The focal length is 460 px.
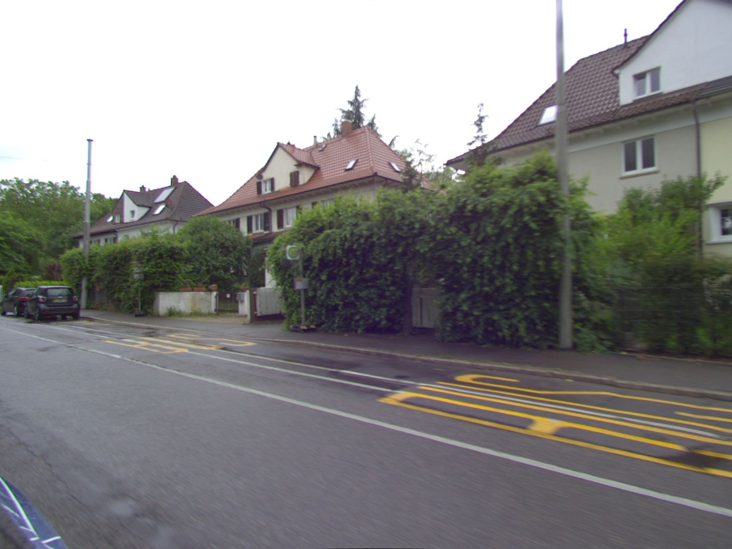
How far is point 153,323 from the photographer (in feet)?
62.9

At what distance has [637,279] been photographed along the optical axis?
412 inches

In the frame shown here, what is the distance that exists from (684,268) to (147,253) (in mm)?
20444

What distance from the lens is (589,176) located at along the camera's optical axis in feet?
32.4

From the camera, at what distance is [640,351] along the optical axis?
8.46 meters

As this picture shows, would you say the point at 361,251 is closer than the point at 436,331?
Yes

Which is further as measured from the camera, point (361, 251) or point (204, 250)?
point (204, 250)

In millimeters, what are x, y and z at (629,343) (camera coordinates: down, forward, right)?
(1285, 8603, 5031)

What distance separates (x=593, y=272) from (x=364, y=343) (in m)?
5.26

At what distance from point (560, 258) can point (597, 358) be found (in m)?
1.92

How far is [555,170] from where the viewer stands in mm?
9310

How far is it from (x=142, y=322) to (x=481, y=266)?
15.6m

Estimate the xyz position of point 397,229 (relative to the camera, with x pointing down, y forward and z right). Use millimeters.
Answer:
(-1060, 11057, 764)

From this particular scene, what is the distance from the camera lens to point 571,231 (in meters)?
8.68

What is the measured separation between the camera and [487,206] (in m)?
9.65

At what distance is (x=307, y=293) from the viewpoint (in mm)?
13666

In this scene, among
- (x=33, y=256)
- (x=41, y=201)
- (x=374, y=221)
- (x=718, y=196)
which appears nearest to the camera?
(x=374, y=221)

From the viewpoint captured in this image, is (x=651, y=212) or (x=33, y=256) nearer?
(x=651, y=212)

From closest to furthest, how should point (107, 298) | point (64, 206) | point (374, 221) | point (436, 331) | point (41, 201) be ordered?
point (374, 221) → point (436, 331) → point (107, 298) → point (64, 206) → point (41, 201)

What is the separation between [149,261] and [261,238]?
34.4ft

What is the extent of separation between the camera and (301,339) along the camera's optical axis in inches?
473

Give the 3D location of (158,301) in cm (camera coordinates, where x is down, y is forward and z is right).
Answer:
(125, 2164, -974)

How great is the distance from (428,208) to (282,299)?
19.4 feet
